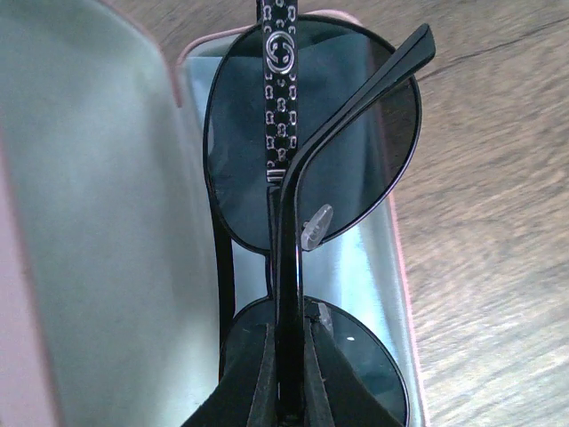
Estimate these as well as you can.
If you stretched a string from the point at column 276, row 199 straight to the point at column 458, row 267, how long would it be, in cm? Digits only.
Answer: 8
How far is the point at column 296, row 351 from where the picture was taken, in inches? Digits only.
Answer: 3
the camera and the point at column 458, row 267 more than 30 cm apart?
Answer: No
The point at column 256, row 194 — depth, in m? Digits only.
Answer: 0.11
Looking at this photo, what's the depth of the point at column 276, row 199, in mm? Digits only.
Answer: 98
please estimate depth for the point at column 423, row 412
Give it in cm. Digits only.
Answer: 14
